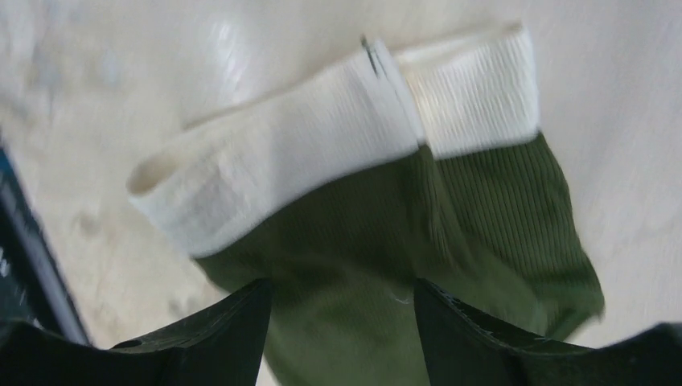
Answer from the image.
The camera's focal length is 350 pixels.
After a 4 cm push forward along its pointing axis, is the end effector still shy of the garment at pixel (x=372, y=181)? No
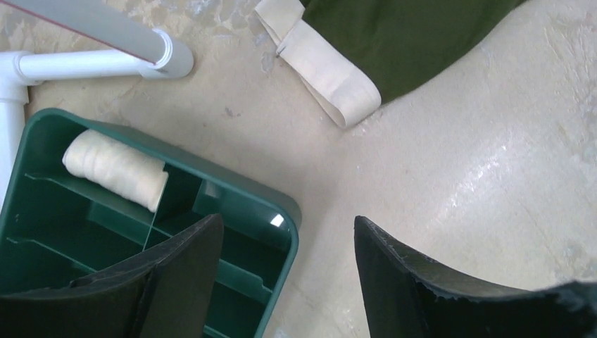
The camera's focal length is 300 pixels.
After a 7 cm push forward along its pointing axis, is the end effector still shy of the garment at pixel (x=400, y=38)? Yes
